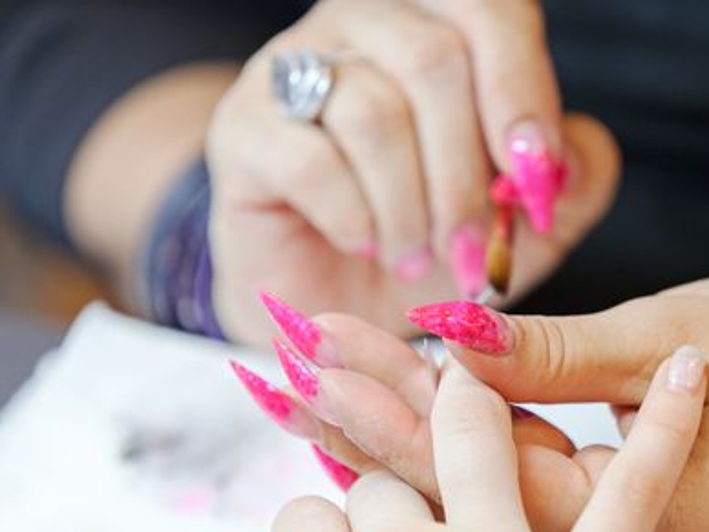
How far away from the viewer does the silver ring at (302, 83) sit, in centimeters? 56.3 centimeters
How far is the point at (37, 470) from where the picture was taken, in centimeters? 53.5 centimeters
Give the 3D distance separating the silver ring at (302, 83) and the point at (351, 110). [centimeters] 2.2 centimeters
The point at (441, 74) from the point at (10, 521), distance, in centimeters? 18.6 centimeters
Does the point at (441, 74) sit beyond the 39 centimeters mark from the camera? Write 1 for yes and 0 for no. 1
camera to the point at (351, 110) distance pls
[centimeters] 55.2 centimeters
